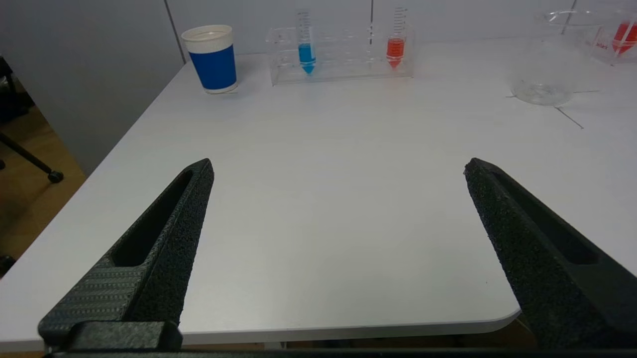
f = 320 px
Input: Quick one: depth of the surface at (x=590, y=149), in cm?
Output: Approximately 35 cm
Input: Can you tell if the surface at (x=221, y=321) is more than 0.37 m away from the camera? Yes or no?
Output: No
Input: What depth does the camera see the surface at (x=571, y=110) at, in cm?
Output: Approximately 42 cm
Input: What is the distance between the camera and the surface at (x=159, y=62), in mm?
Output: Approximately 731 mm
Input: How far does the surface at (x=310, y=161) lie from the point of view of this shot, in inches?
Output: Approximately 15 in
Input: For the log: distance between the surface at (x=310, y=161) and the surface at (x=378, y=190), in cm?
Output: Approximately 9 cm
